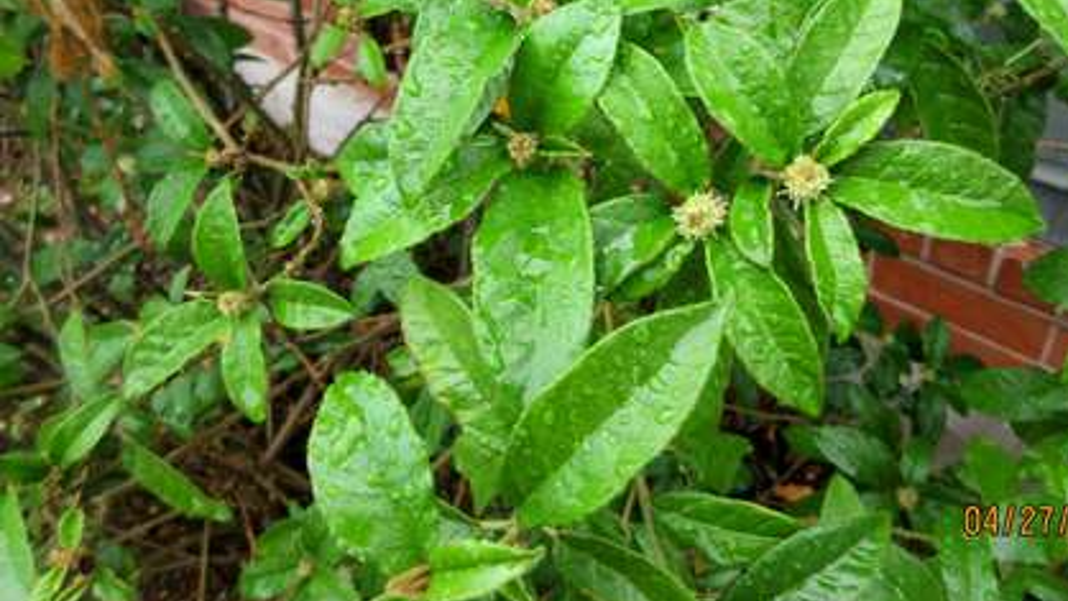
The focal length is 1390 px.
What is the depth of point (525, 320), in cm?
39.7
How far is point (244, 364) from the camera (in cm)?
50.8
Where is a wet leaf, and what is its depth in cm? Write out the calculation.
Pixel: (609, 415)
Endpoints: (517, 515), (714, 308)
Size in the image = √((714 - 517)² + (515 - 308)²) = 286 px
Physical size ≈ 7.8 cm
Depth = focal length · physical size / size in the image = 1390 · 7.8 / 286 = 37.9 cm
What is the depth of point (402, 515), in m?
0.39
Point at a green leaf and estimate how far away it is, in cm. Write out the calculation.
Pixel: (461, 377)
Endpoints: (420, 277), (496, 487)
Size in the image = √((496 - 420)² + (487 - 277)²) = 223 px
Physical size ≈ 6.9 cm
Depth = focal length · physical size / size in the image = 1390 · 6.9 / 223 = 43.0 cm
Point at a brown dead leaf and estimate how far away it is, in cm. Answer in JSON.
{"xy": [72, 24], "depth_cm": 65.5}
